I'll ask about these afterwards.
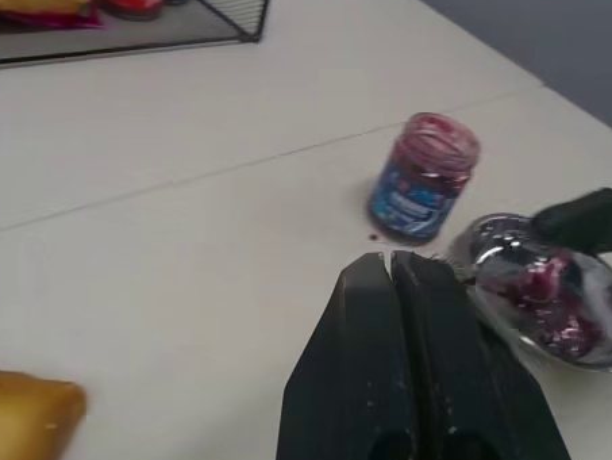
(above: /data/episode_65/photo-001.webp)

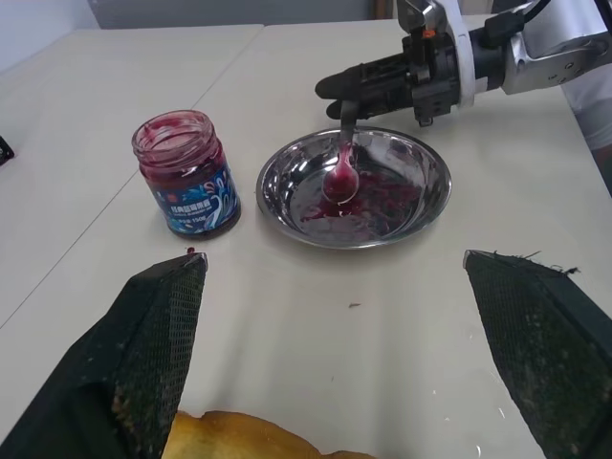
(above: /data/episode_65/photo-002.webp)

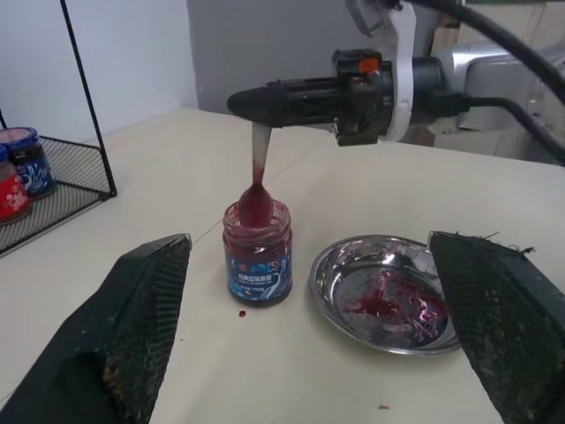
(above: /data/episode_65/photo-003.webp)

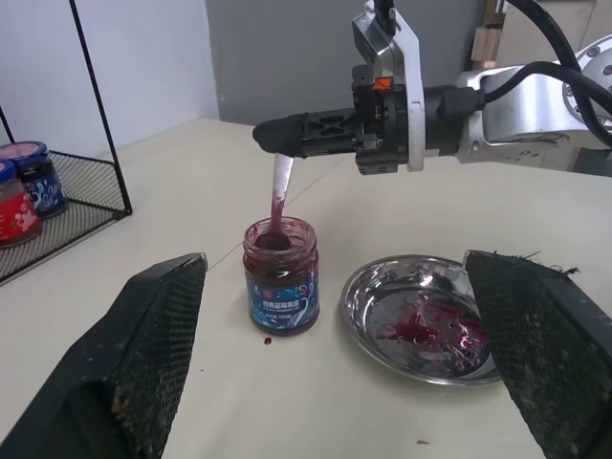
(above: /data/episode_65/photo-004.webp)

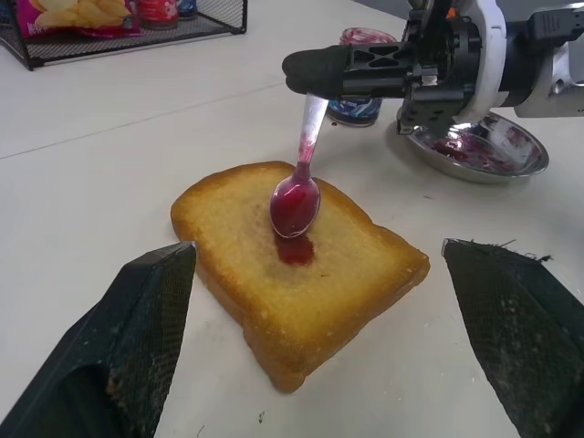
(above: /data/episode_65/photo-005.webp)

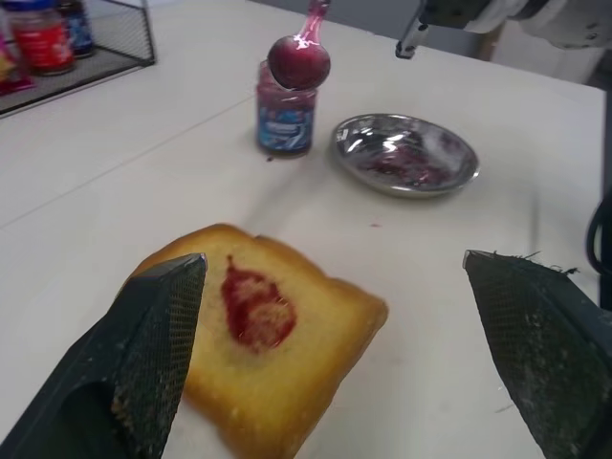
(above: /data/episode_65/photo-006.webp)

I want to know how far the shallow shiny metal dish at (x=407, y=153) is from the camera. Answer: ~39.0 cm.
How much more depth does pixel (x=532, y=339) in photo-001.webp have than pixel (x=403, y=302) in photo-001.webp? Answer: ~25.8 cm.
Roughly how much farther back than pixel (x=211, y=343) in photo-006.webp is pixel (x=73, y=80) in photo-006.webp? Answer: ~27.1 cm.
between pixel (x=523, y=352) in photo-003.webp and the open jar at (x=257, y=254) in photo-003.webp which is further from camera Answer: The open jar at (x=257, y=254) in photo-003.webp.
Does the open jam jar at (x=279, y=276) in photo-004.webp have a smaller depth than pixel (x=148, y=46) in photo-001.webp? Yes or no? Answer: Yes.
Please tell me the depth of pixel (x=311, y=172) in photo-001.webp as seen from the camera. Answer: ~41.6 cm.
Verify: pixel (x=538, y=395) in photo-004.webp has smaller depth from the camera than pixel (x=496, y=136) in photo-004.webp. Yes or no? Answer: Yes.
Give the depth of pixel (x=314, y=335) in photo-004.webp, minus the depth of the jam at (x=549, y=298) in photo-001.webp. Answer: -7.4 cm.
